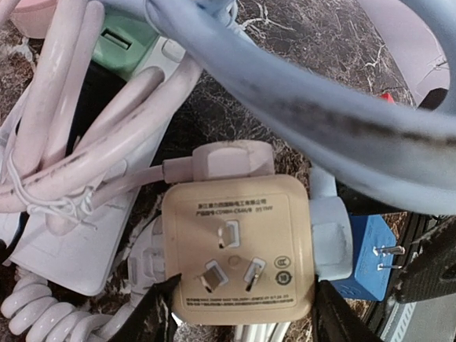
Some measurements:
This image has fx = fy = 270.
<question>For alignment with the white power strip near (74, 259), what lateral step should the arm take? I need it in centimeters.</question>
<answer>left 7.6 centimeters</answer>
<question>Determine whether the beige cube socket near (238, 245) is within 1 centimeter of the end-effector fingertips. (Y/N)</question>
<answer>N</answer>
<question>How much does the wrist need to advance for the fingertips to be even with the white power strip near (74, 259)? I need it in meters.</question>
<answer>0.007 meters</answer>
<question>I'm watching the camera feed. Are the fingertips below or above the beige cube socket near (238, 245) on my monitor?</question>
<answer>below</answer>
